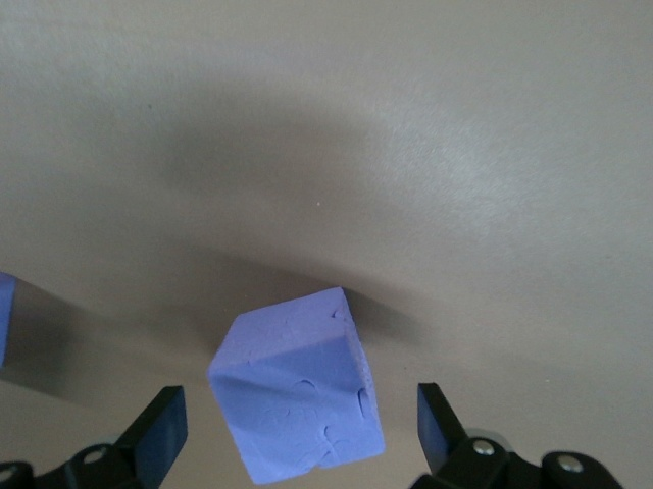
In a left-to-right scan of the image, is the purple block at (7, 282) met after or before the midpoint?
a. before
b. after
a
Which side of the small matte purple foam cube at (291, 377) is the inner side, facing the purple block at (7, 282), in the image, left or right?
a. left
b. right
a
